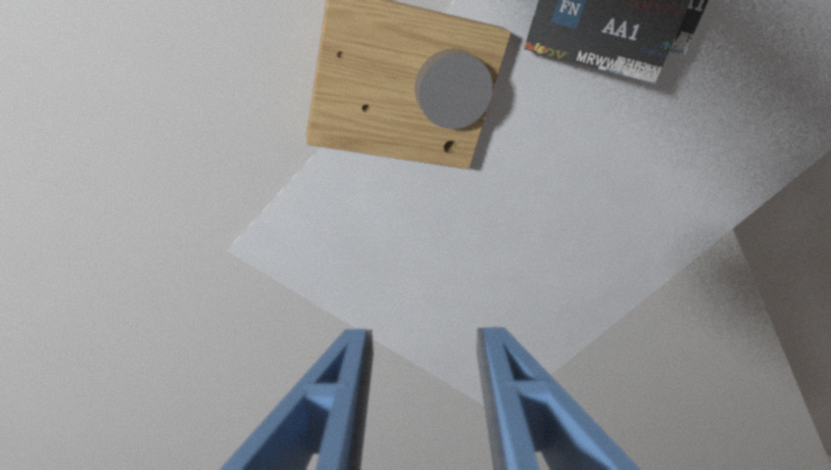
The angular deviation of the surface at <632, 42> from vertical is 66 deg.
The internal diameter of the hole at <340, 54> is 0.4 cm.
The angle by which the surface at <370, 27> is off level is 0 deg.
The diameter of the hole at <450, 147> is 1.0 cm.
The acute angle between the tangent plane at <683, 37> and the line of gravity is 90 deg.
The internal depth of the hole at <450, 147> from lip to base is 1.5 cm.
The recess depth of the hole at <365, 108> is 0.8 cm.
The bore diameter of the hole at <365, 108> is 0.5 cm.
